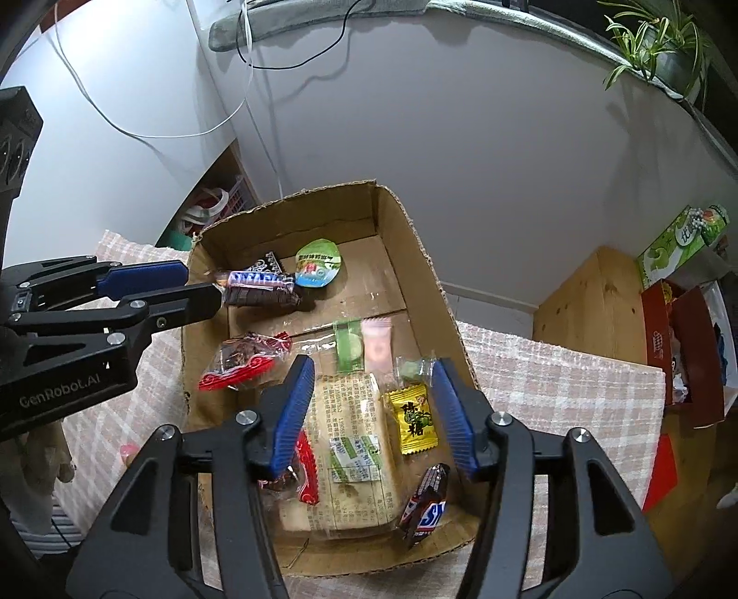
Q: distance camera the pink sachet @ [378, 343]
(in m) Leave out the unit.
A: 0.212
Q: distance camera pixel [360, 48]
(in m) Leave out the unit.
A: 0.346
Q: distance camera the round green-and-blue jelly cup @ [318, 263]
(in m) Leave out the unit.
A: 0.225
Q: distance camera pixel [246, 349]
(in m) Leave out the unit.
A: 0.164
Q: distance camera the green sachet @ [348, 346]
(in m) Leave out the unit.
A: 0.212
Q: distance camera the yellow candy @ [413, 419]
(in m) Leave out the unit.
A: 0.176
